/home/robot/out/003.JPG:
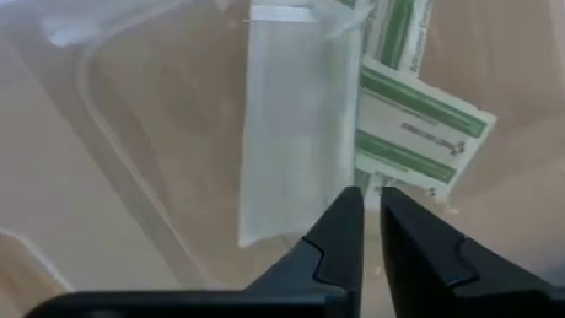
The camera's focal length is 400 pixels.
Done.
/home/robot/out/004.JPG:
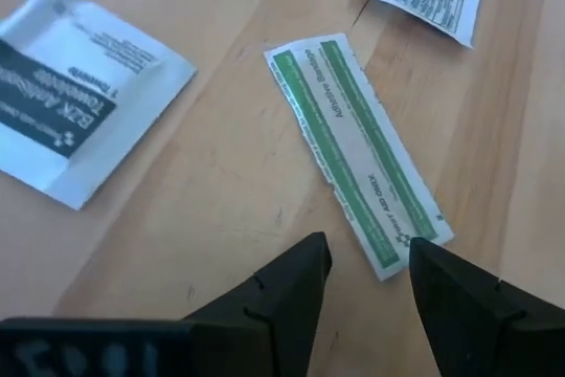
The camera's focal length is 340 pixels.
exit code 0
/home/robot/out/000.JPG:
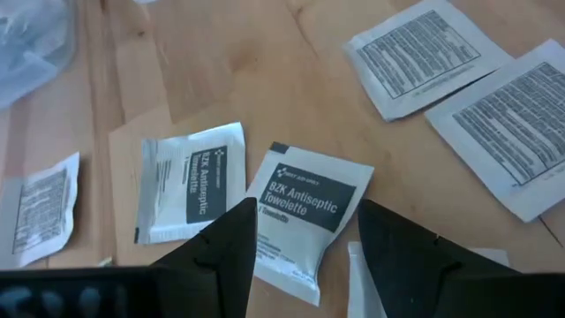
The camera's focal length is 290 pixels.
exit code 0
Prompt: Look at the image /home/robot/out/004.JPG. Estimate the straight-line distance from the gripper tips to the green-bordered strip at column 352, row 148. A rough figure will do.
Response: 0.03 meters

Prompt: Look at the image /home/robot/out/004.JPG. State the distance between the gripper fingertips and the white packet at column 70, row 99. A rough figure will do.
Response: 0.09 meters

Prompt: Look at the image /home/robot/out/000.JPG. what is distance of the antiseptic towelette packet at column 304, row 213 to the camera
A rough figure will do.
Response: 0.12 meters

